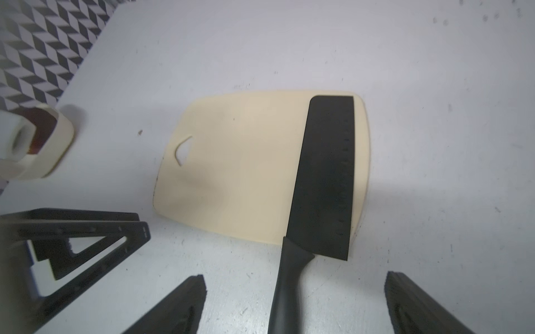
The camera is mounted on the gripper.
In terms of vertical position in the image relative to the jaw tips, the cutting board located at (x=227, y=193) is further up.
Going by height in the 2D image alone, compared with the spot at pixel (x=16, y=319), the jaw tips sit higher.
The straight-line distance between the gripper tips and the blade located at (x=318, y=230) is 0.106 metres.
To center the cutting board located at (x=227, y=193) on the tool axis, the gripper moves 0.064 metres to the left and 0.042 metres down.
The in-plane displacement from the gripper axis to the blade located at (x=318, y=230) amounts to 0.041 metres to the right and 0.049 metres down.
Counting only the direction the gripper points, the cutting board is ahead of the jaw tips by 0.139 metres.
